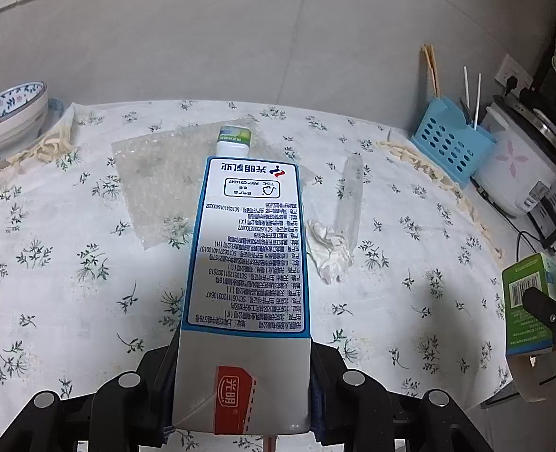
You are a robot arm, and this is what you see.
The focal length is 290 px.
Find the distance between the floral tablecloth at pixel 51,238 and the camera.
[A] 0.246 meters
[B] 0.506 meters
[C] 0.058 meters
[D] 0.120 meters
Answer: [A]
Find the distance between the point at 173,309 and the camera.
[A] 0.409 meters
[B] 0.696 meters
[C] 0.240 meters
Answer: [C]
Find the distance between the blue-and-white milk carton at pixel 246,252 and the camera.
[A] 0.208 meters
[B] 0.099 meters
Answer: [B]
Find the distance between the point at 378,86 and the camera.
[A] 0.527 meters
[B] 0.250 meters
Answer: [A]
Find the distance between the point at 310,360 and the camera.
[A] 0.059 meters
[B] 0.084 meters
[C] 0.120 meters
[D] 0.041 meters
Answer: [B]
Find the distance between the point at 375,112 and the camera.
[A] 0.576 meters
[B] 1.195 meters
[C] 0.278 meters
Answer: [A]
